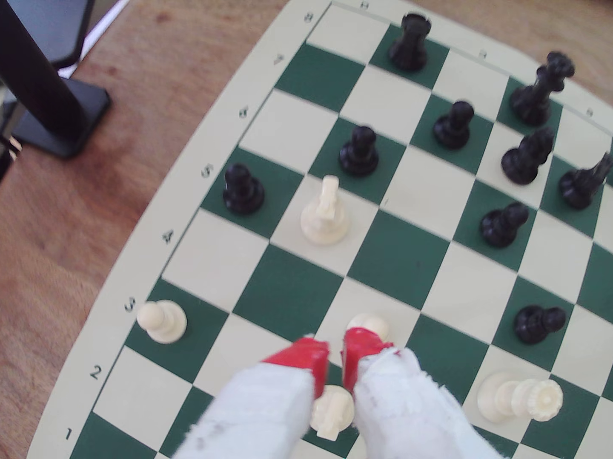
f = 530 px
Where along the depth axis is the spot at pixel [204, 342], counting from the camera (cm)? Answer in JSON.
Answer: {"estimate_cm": 22.0}
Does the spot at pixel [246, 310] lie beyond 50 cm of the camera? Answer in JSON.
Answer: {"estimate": false}
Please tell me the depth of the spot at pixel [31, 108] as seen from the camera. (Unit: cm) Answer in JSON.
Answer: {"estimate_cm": 22.5}
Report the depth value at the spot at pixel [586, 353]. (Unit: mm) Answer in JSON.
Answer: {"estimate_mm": 218}
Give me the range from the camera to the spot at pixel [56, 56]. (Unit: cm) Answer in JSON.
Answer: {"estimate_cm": 27.0}
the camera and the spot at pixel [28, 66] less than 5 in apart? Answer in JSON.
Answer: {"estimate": false}
